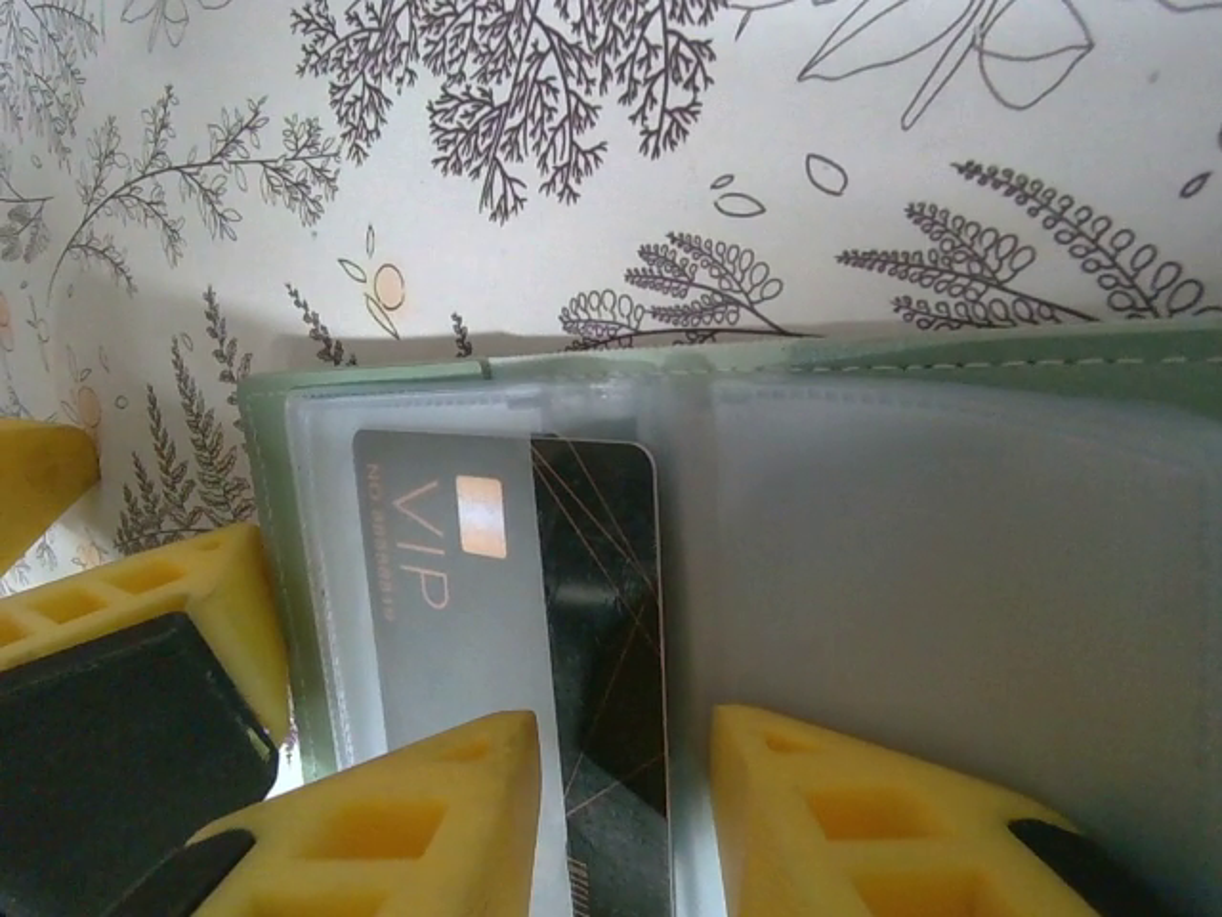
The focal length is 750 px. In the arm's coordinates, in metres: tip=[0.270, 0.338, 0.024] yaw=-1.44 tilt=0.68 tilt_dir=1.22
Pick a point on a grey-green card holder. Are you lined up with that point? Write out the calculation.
Grey-green card holder: at (917, 574)
Spot straight below the gripper: (661, 715)
Gap right in the picture ~ 0.033 m
Gap up in the picture ~ 0.025 m
Picture right, in the arm's axes = (cos(yaw), sin(yaw)) = (cos(-1.44), sin(-1.44)) = (0.130, -0.991)
Picture up, in the arm's axes = (-sin(yaw), cos(yaw)) = (0.991, 0.130)
Move = gap right * picture right + gap up * picture up = 0.033 * (0.130, -0.991) + 0.025 * (0.991, 0.130) = (0.029, -0.029) m
Target = tip + move = (0.270, 0.338) + (0.029, -0.029) = (0.299, 0.309) m
Distance to move = sqrt(0.029**2 + (-0.029)**2) = 0.041 m
Lined up (within 0.02 m)? 0.041 >= 0.02, so no
